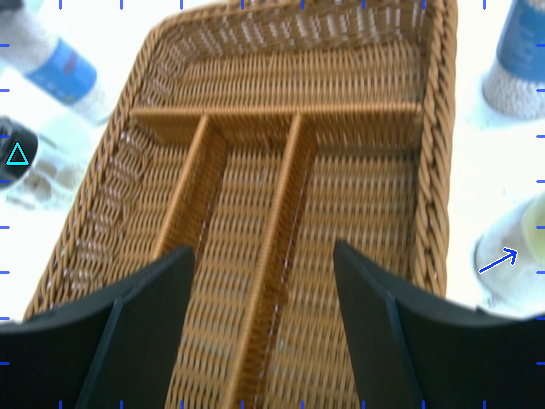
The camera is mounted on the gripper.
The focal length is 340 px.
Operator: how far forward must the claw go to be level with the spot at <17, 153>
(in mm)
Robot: approximately 141mm
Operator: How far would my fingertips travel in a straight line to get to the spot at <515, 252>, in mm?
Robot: approximately 130mm
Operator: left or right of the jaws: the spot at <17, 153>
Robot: left
